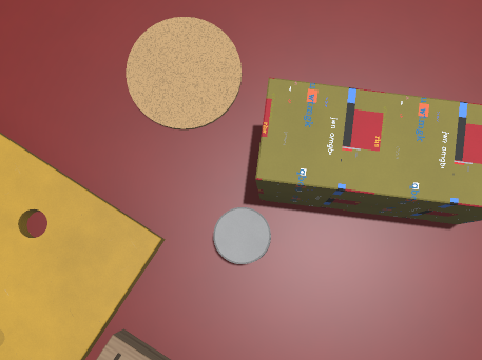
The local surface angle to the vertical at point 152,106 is 90°.
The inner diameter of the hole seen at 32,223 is 2.1 centimetres.
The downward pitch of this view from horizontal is 81°.
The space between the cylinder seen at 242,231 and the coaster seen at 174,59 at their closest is 7.1 centimetres.
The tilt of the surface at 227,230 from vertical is 90°.
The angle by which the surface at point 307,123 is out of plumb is 90°.
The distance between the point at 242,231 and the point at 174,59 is 14.7 centimetres.
